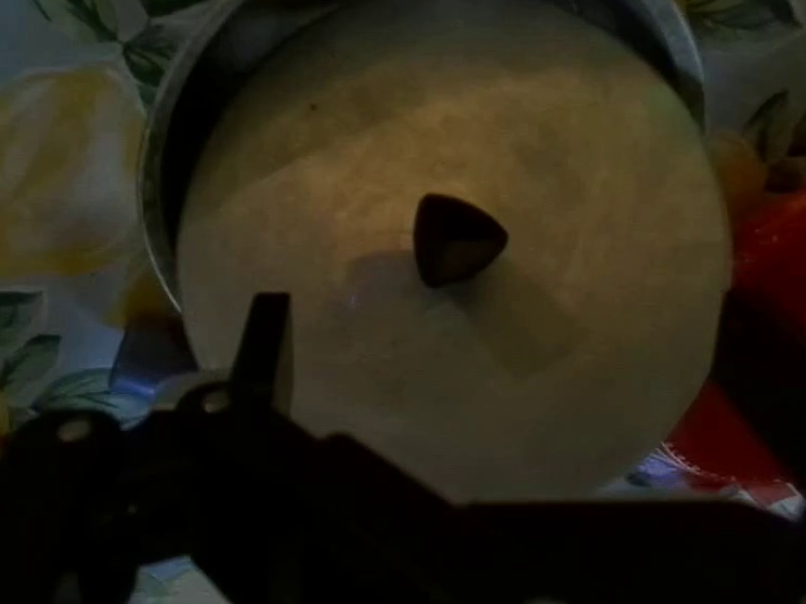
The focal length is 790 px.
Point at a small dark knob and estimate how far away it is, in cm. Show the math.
Position in the image: (458, 234)
Edges: (414, 240), (507, 240)
Size in the image = 507 - 414 = 93 px
Physical size ~ 2.1 cm
Distance from the camera = focal length * physical size / size in the image = 790 * 2.1 / 93 = 17.8 cm
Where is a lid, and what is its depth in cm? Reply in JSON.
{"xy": [511, 378], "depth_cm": 21.0}
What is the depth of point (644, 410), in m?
0.209
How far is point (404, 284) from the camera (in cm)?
21.2
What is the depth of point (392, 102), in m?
0.221
